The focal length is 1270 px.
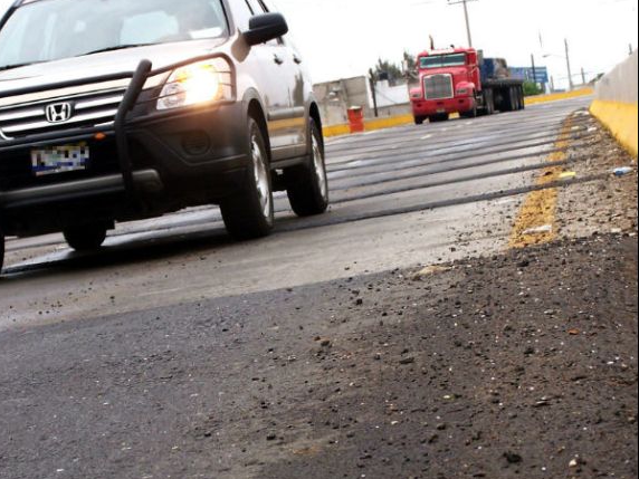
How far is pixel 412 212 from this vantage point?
9441 mm

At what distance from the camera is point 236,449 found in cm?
324

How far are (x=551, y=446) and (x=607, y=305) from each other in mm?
1600

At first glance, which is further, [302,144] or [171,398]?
[302,144]

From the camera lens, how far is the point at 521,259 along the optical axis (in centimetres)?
575

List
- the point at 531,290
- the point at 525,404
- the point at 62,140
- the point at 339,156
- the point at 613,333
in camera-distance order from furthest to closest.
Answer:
the point at 339,156
the point at 62,140
the point at 531,290
the point at 613,333
the point at 525,404

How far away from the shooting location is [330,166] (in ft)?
66.5

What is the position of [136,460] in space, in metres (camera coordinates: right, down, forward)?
(-0.47, 0.57, 3.25)

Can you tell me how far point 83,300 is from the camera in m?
6.87

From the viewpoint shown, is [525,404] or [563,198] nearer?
[525,404]

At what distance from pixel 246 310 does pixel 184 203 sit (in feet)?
9.85

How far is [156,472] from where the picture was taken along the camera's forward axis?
310 centimetres

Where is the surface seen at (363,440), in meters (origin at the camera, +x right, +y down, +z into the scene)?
(0.11, 0.49, 3.13)

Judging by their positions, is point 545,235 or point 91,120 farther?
point 91,120

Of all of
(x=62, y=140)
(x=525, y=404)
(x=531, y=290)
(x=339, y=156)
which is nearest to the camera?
(x=525, y=404)

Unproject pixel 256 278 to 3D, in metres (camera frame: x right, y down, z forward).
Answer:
(-0.34, 0.21, 6.74)

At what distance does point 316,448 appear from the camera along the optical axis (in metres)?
3.12

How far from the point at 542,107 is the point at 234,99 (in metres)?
41.0

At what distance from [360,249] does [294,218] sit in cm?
342

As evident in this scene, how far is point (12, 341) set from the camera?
226 inches

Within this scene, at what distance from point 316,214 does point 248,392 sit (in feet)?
22.7

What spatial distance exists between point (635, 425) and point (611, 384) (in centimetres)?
44

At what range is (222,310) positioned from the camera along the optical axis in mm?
5691
